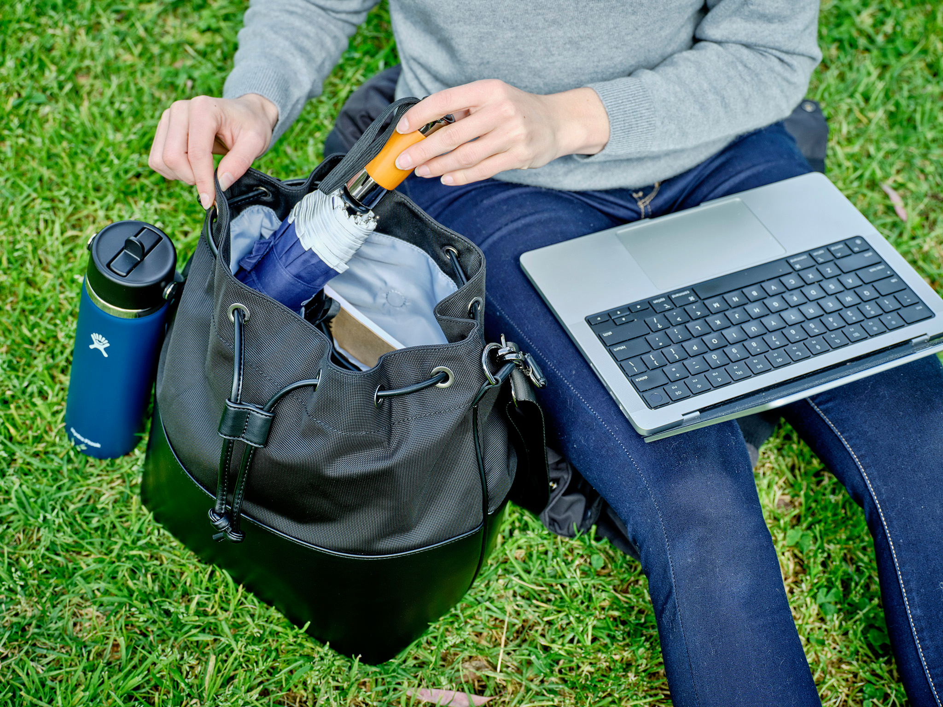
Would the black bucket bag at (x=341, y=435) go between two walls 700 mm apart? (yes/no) yes
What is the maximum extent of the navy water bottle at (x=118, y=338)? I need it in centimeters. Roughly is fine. 21 cm
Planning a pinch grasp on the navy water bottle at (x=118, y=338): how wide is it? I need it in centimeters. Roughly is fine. 8 cm
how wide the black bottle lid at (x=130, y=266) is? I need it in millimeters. 77 mm
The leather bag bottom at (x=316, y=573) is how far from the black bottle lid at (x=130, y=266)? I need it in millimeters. 307 mm
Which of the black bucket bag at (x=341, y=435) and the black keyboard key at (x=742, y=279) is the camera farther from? the black keyboard key
